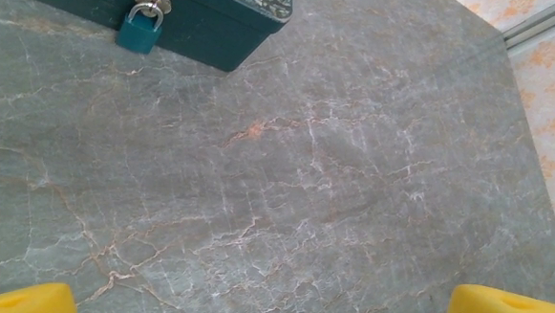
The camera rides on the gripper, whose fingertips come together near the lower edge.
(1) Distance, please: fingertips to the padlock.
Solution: The fingertips are 21.3 centimetres from the padlock.
